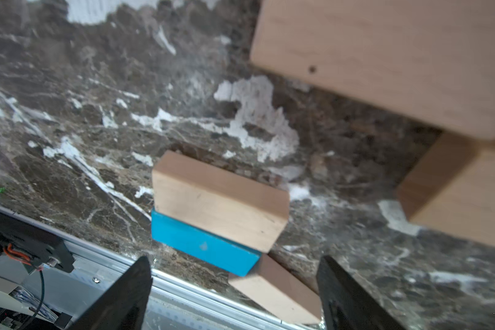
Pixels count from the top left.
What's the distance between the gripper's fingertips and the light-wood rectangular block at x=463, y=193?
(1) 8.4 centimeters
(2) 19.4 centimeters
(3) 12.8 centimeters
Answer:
1
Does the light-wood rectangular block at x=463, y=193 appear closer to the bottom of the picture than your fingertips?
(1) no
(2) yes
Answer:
1
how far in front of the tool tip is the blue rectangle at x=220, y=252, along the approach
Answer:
1.5 centimeters.
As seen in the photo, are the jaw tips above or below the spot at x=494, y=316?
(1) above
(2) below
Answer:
1
